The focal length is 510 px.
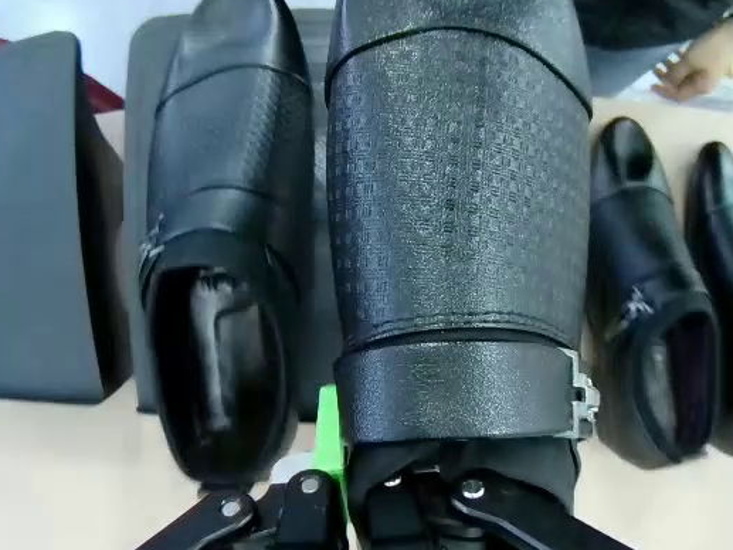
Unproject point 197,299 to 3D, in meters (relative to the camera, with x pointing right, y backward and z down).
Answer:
(-0.076, -0.224, 0.011)

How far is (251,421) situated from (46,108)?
237 mm

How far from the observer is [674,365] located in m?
0.31

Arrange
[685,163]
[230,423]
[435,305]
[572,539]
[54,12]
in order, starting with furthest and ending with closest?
[54,12] > [685,163] > [230,423] > [435,305] > [572,539]

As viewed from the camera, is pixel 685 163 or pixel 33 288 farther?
pixel 685 163

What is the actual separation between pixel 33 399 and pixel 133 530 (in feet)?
0.47

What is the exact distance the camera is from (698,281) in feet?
0.99

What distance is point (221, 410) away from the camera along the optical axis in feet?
0.75

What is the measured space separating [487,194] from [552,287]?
0.088ft

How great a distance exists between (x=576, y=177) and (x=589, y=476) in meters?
0.35

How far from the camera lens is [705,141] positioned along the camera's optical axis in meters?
0.41

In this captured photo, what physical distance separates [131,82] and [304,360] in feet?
0.65

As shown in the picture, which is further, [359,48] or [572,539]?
[359,48]

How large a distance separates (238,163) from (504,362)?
6.20 inches

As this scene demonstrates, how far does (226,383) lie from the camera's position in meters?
0.23

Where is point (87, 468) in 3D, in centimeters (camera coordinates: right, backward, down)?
(-23.0, -36.3, 16.1)

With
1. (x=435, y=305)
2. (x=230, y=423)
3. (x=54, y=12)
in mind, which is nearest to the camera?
(x=435, y=305)

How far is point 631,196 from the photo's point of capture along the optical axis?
35.2cm

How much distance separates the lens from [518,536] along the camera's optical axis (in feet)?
0.28

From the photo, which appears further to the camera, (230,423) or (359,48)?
(230,423)

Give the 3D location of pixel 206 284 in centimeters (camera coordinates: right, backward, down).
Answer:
(-7.2, -22.5, 0.4)

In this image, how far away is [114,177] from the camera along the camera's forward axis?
1.120 feet

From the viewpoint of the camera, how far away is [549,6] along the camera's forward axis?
0.13m
